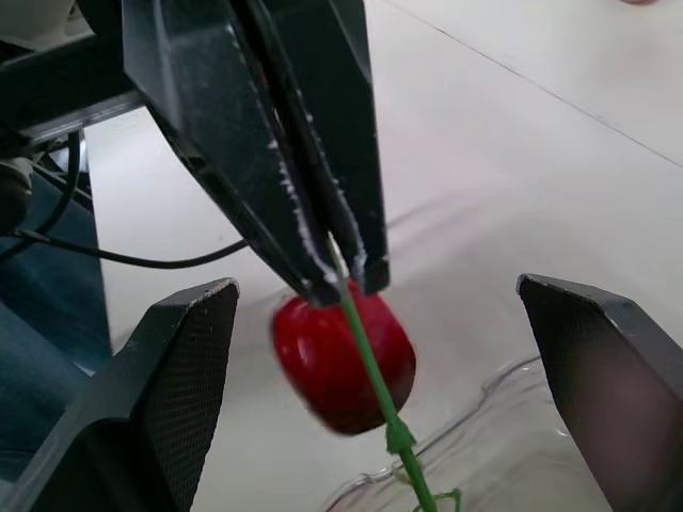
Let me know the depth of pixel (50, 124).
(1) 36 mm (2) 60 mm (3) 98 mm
(3)
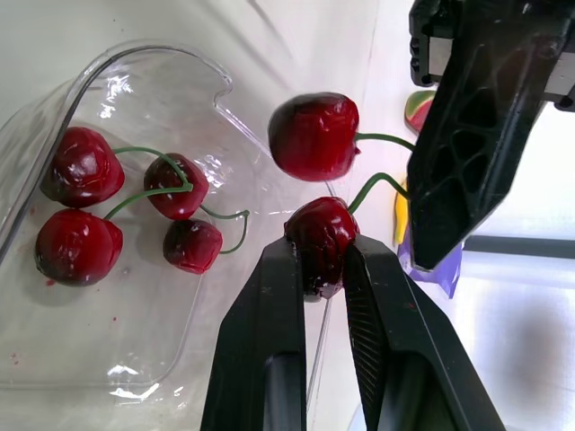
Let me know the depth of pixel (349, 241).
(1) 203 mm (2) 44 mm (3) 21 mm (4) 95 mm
(4)
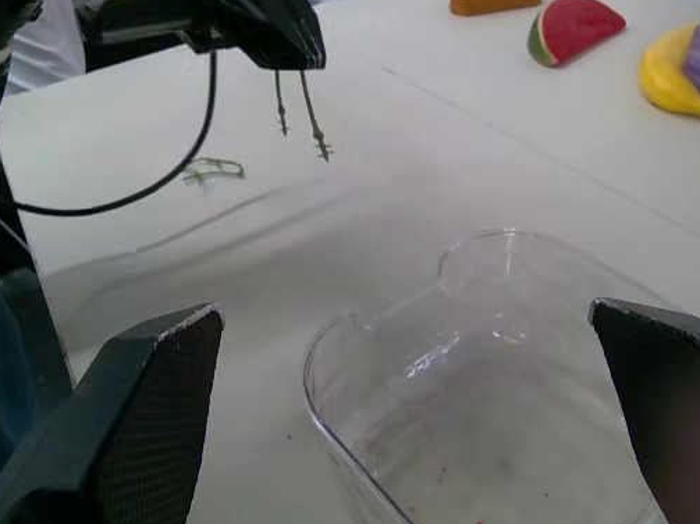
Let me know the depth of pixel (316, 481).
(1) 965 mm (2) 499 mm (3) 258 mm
(3)
